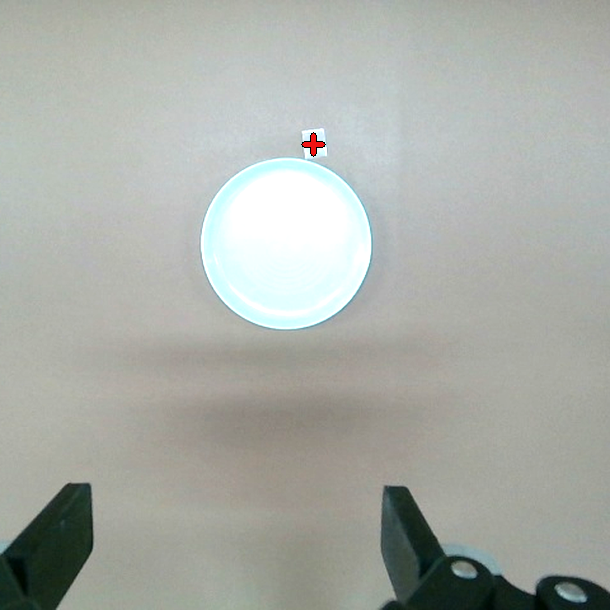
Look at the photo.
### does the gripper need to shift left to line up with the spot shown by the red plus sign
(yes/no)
No

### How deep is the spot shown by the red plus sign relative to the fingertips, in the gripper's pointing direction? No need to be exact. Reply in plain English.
Looking down the gripper's axis, the fingertips are behind the spot shown by the red plus sign by 385 mm.

